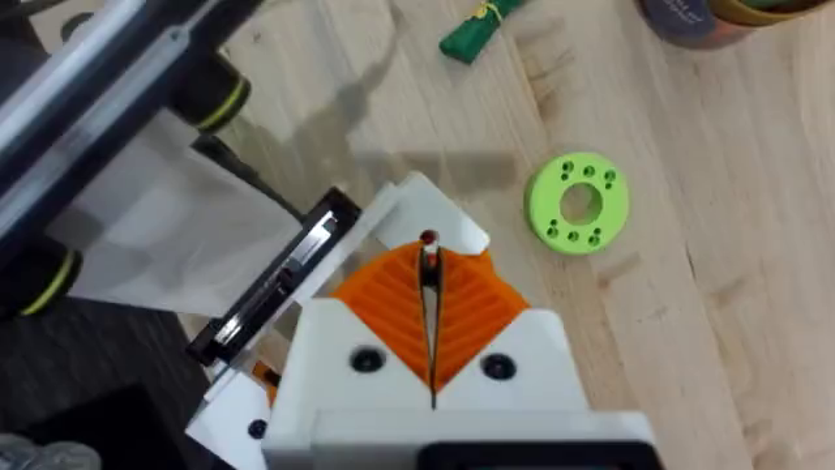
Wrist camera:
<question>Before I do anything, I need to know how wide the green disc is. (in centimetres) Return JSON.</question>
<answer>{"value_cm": 8.9}</answer>
